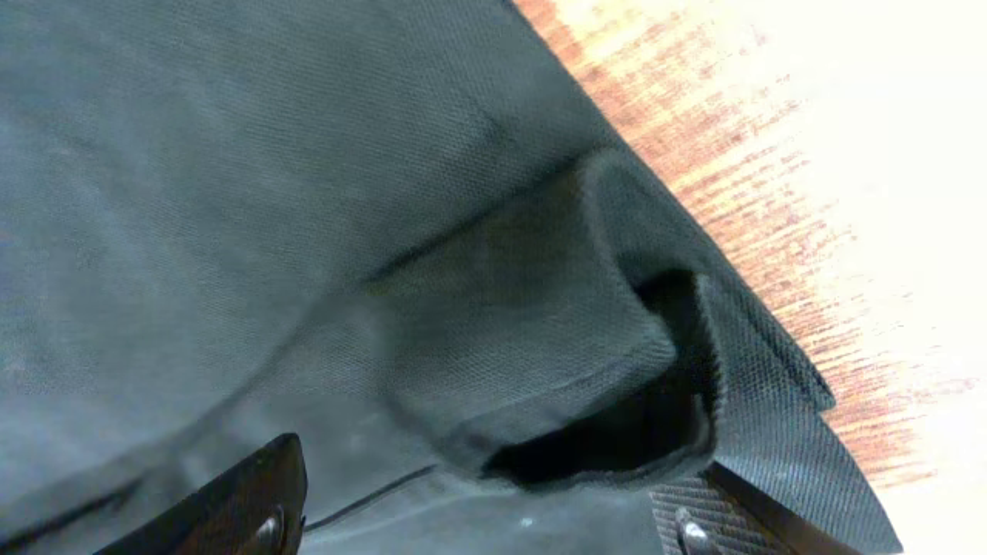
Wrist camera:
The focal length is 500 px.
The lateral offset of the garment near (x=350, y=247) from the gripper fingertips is 2.9 cm to the left.
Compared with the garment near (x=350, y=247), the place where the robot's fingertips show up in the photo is lower.
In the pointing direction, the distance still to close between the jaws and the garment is 2.8 cm.
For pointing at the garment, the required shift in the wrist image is up.
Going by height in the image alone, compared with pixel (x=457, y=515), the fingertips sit higher.
